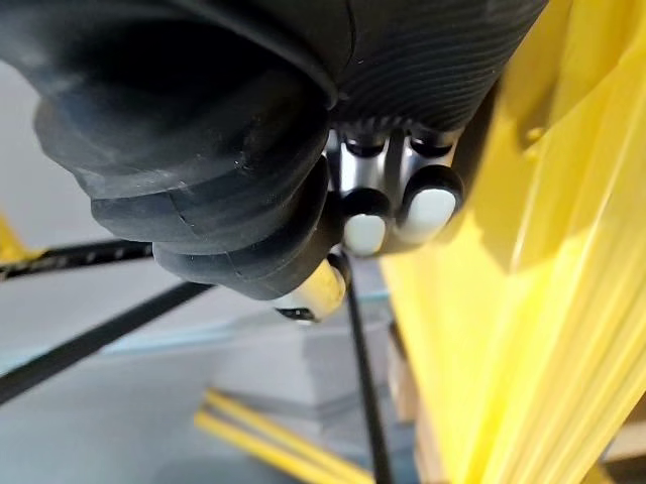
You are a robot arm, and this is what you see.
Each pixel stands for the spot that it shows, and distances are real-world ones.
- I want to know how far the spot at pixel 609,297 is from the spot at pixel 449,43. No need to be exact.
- 12 centimeters.
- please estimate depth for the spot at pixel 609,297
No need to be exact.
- 12 centimeters.
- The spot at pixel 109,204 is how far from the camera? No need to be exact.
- 7 centimeters.
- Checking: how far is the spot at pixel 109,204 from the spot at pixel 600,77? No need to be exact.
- 15 centimeters.
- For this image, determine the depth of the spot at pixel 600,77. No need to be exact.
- 10 centimeters.
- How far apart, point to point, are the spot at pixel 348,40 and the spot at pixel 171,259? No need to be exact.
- 6 centimeters.
